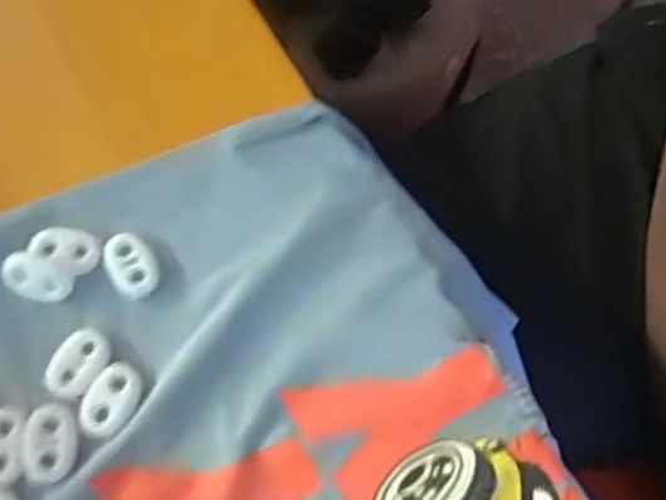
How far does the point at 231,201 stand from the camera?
0.854ft

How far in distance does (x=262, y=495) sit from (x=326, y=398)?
3.5 cm

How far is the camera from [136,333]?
0.24 m

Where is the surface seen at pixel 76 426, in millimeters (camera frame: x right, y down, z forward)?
(-77, 53, 226)

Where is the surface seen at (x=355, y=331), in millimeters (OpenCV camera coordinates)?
(7, 26, 245)

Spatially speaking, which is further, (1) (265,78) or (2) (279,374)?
(1) (265,78)

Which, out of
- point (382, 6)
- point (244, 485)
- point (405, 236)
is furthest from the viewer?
point (382, 6)

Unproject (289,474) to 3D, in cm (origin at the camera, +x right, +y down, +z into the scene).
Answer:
(-1.3, 6.8, 23.0)

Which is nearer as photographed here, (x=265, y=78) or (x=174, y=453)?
(x=174, y=453)

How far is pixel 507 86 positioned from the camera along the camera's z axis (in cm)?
37.5

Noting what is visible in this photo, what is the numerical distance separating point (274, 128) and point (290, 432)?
4.13 inches

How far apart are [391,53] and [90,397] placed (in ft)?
1.33

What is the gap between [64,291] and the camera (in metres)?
0.24

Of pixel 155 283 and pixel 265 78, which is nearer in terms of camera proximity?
pixel 155 283

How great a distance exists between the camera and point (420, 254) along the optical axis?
259 mm

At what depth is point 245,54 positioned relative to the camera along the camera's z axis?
65.2 cm

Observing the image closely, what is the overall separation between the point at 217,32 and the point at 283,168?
0.39 m

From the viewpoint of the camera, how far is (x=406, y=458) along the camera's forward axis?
0.769 ft

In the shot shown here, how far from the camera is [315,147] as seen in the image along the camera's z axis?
0.884 ft

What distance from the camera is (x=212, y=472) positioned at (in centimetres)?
22.7

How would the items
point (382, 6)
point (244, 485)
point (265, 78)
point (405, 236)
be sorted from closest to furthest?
point (244, 485) < point (405, 236) < point (382, 6) < point (265, 78)

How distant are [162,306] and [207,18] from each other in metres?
0.42

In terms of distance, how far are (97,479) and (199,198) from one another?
3.79 inches
